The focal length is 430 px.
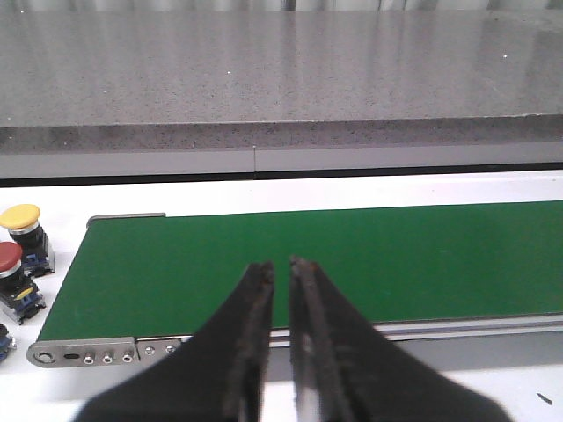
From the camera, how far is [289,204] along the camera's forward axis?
58.4 centimetres

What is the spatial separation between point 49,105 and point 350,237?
46.8cm

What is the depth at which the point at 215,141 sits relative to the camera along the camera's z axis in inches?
23.20

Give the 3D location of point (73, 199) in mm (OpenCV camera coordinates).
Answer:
(-284, 10, 591)

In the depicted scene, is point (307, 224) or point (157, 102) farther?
point (157, 102)

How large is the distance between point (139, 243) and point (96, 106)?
284 mm

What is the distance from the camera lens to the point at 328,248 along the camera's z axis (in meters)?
0.41

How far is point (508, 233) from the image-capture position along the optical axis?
1.407 feet

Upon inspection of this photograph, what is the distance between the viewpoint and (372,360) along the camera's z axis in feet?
0.23

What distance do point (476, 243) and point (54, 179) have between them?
1.824 ft

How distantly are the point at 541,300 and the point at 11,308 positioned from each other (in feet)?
1.55

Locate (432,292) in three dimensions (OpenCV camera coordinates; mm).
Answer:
(127, 85, 366)

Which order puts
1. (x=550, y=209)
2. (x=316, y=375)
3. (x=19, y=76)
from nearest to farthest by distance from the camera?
(x=316, y=375), (x=550, y=209), (x=19, y=76)

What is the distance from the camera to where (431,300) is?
359 millimetres

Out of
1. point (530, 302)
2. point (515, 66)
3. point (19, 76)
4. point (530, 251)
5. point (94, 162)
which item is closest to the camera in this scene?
point (530, 302)

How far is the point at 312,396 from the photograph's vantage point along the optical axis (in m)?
0.09

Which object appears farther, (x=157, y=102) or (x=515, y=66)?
(x=515, y=66)

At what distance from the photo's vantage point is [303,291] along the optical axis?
98 mm

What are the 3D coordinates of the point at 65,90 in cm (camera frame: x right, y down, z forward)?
(-32.7, -15.3, 65.7)

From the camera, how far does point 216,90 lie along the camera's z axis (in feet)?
2.16

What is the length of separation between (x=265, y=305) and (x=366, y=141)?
53.1 cm

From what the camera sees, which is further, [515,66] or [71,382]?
[515,66]

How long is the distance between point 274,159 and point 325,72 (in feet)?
0.68
